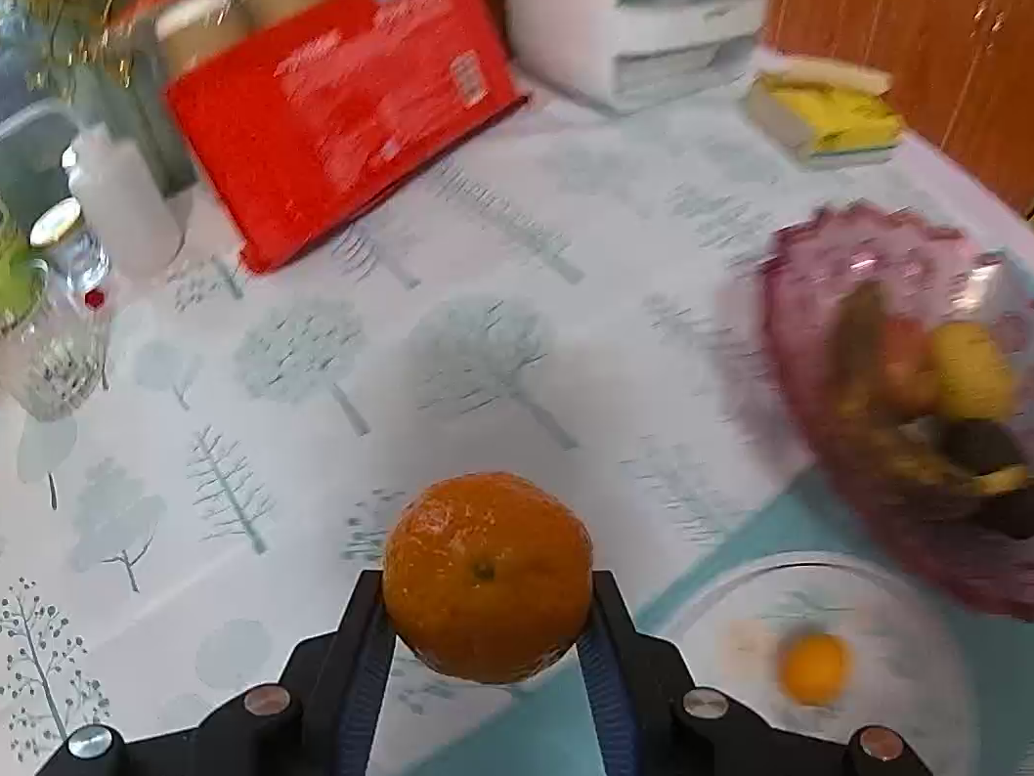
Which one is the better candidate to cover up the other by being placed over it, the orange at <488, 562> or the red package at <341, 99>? The red package
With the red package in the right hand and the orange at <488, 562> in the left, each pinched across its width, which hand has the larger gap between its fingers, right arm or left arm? Right arm
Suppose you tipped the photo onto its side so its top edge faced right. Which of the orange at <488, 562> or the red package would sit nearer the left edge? The orange
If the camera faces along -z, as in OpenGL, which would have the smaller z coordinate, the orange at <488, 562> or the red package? The red package
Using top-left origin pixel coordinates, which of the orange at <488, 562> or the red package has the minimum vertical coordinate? The red package
